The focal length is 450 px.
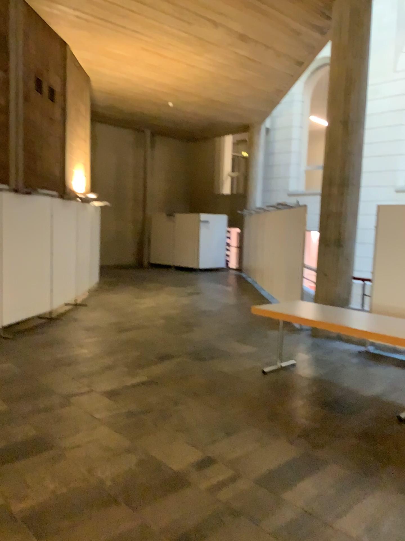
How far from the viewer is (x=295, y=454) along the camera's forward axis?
3197mm

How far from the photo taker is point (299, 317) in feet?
15.0

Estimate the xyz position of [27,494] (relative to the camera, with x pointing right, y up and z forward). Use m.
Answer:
(-1.01, -1.33, 2.61)

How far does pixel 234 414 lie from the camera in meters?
3.82

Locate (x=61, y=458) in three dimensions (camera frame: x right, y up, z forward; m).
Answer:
(-0.94, -1.30, 3.02)

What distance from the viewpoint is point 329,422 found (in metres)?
3.74

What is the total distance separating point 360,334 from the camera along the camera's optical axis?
4.04m

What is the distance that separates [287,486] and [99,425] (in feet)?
5.02

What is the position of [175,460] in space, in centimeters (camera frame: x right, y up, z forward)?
(-18, -133, 304)

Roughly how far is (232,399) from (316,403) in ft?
2.56

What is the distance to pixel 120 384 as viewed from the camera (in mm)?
4379

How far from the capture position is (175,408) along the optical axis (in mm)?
3900

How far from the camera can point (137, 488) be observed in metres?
2.71

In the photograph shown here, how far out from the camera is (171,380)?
4.54 meters

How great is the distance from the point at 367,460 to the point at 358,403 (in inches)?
42.8

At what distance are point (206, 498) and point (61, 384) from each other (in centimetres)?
219
